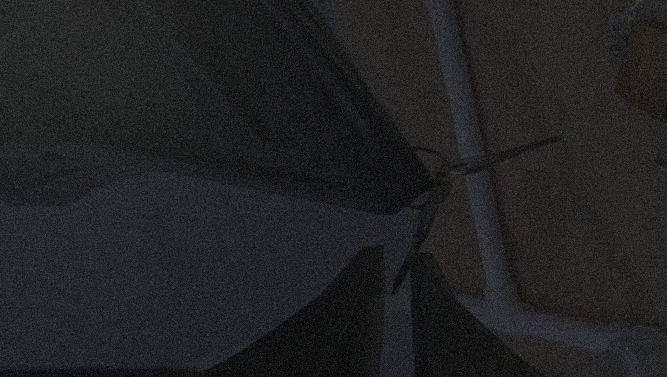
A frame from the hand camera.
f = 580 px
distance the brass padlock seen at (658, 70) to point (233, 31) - 13 inches
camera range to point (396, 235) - 32 inches
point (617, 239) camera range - 17 inches
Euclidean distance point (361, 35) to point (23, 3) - 28 inches
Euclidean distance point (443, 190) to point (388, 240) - 27 inches
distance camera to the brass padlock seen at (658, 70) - 14 inches
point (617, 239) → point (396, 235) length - 16 inches
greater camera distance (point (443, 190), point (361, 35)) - point (361, 35)
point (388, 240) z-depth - 32 inches
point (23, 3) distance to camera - 5 inches
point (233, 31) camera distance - 5 inches
